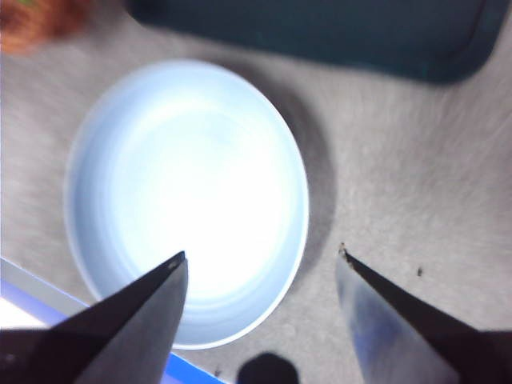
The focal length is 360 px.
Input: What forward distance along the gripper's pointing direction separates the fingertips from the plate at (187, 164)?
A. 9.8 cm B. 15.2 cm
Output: B.
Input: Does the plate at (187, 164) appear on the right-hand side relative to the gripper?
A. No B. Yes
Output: A.
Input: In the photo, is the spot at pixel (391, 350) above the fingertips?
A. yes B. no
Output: B.
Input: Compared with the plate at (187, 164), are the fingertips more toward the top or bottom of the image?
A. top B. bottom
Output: B.
